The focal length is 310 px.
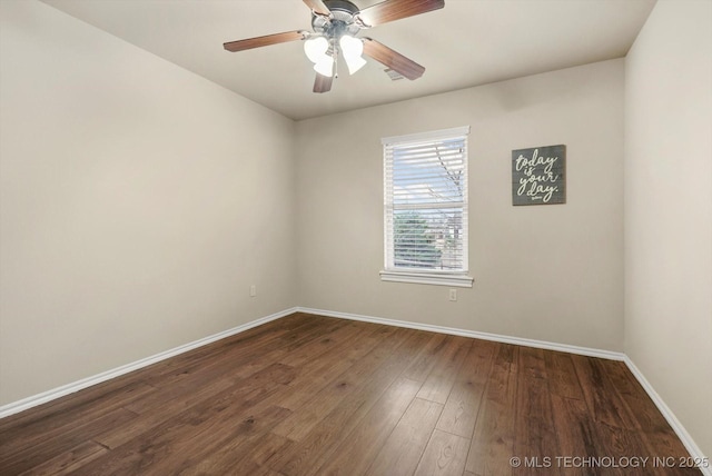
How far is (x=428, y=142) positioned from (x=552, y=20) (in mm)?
1506

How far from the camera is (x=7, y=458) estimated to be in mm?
1576

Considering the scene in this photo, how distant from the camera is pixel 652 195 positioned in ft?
6.89

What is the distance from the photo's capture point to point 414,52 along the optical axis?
2.65m

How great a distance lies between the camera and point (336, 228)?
4098mm

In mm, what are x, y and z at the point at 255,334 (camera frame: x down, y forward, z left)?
(1068, 3445, 1117)

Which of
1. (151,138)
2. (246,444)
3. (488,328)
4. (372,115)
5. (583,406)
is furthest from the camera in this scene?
(372,115)

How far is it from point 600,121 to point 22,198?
14.6 feet

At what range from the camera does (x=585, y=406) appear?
6.57 feet

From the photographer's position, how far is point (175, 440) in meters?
1.71

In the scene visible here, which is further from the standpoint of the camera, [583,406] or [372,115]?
[372,115]

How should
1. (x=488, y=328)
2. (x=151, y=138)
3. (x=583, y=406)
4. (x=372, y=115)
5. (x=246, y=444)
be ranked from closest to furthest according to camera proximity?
(x=246, y=444) < (x=583, y=406) < (x=151, y=138) < (x=488, y=328) < (x=372, y=115)

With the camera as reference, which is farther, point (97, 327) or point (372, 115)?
point (372, 115)

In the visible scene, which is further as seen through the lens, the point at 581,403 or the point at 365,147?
the point at 365,147

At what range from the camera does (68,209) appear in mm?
2195

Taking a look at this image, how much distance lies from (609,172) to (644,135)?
1.77ft

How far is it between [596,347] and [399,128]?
2.94 m

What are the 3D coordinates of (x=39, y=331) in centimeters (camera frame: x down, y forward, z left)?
(63, 207, 211)

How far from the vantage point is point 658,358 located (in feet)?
6.63

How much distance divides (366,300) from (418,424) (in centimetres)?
210

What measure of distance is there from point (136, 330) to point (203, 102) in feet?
7.24

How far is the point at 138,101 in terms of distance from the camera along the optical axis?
8.47 ft

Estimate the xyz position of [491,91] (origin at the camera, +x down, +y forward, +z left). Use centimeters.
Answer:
(-150, 319, -139)
